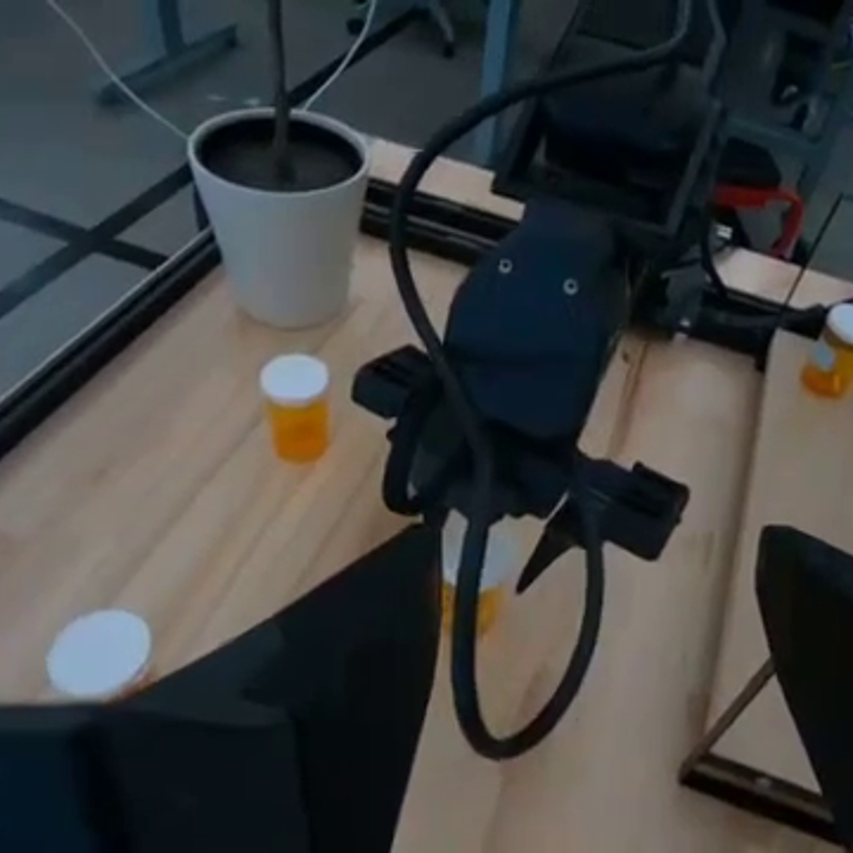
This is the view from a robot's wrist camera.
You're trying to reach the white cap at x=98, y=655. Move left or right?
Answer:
I'm going with left.
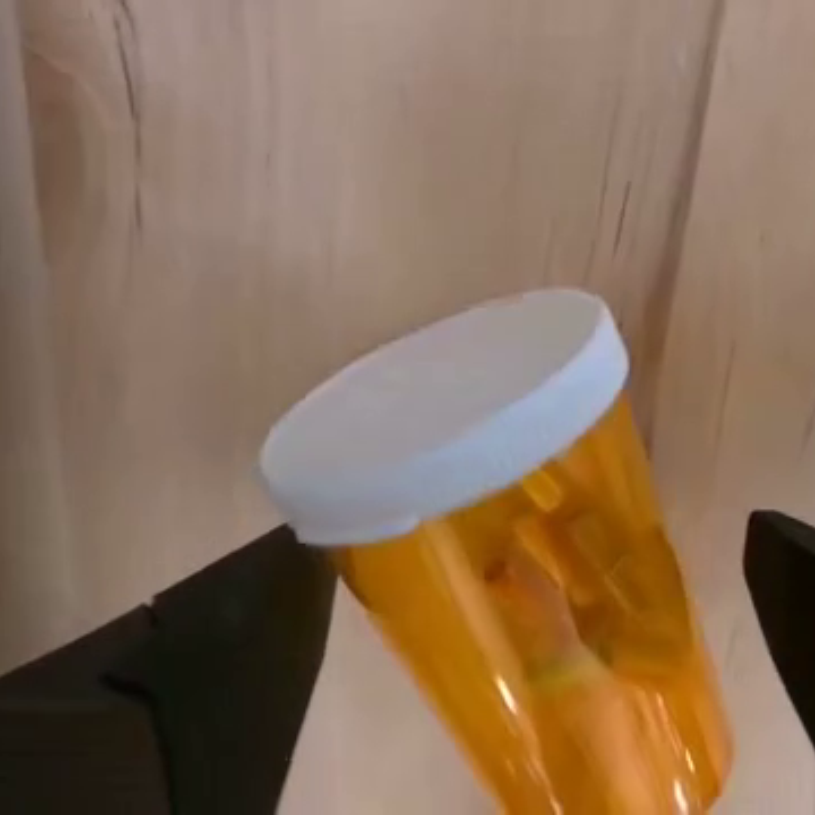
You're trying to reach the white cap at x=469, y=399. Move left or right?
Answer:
I'm going with left.
